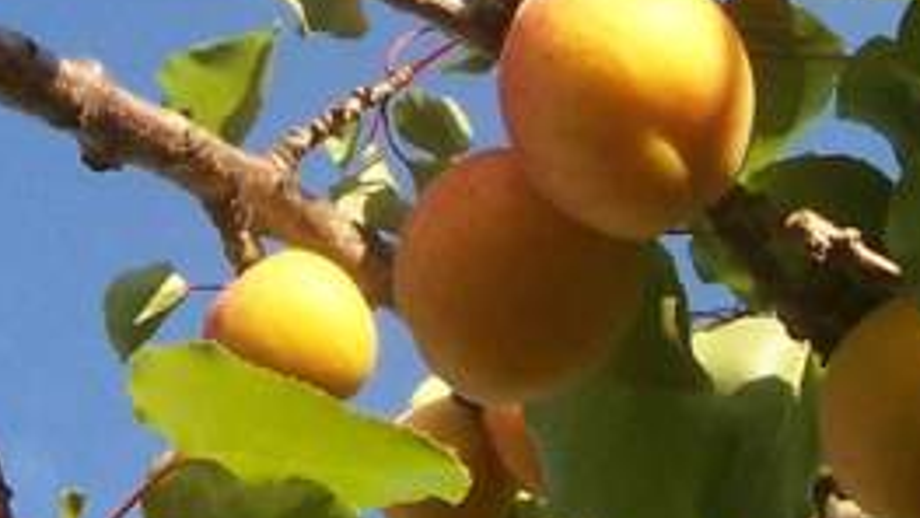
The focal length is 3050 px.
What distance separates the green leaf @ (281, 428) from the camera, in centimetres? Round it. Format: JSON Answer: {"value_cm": 45}
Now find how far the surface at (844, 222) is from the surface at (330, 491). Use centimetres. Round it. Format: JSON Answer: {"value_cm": 14}
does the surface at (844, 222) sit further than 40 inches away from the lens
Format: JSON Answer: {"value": false}
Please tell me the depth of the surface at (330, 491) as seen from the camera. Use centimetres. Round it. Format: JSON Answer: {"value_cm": 46}
